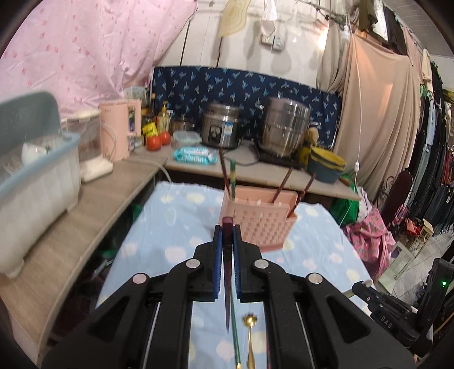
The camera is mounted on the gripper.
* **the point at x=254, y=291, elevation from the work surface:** 26.4cm
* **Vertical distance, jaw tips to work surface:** 24.0cm
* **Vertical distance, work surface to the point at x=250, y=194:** 12.6cm
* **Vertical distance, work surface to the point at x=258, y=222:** 9.4cm
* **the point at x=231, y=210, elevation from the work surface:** 12.0cm
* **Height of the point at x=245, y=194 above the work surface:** 12.5cm
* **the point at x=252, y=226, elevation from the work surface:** 8.4cm
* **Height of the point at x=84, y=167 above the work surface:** 7.0cm
